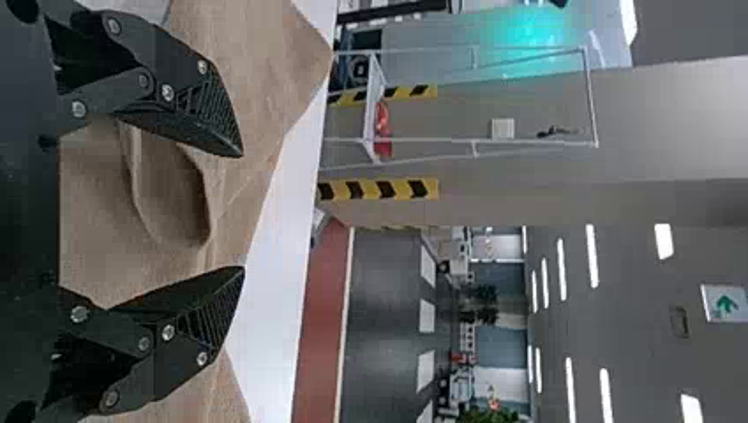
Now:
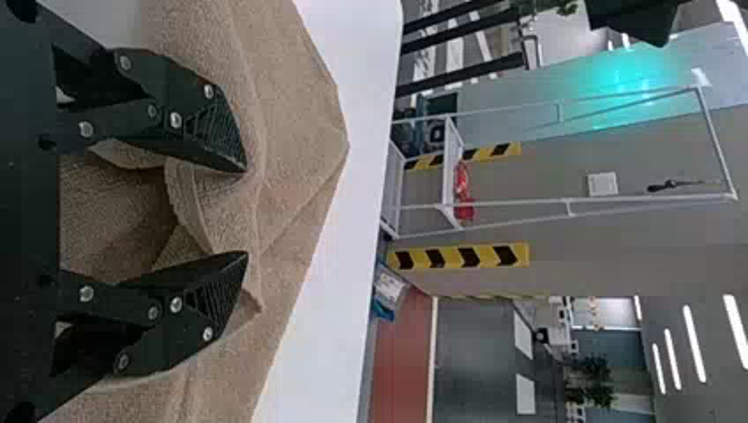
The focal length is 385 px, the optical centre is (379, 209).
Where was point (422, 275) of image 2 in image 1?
[342, 206]
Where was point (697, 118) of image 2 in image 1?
[581, 77]
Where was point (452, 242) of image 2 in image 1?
[371, 175]
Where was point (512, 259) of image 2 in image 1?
[424, 193]
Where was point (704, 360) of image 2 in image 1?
[567, 283]
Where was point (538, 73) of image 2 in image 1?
[460, 18]
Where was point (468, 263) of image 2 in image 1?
[384, 195]
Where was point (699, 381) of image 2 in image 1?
[561, 300]
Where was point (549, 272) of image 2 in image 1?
[453, 204]
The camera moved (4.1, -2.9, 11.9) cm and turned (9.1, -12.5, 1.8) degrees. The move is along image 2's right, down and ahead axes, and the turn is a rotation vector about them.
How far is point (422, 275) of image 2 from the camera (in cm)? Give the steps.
In image 1: (342, 206)
Lens distortion: small
With the camera's turn undone = (342, 206) rotated by (-9.1, 12.5, -1.8) degrees = (427, 268)
Parallax in y = 268 - 275 = -7 px, too small to triangulate
Depth ≈ 235.6 cm
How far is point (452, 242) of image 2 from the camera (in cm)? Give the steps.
In image 1: (371, 175)
Lens distortion: small
With the camera's turn undone = (371, 175) rotated by (-9.1, 12.5, -1.8) degrees = (456, 235)
Parallax in y = 235 - 242 = -7 px, too small to triangulate
Depth ≈ 208.5 cm
